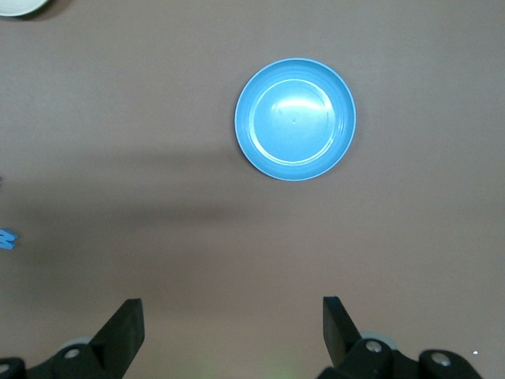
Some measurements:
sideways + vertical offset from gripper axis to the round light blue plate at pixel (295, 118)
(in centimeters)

Right: 8.4cm / up: 13.9cm.

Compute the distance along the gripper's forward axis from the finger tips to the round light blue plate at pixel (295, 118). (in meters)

0.367m.

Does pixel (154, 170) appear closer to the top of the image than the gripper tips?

Yes.

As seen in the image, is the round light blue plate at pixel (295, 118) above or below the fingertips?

Above.

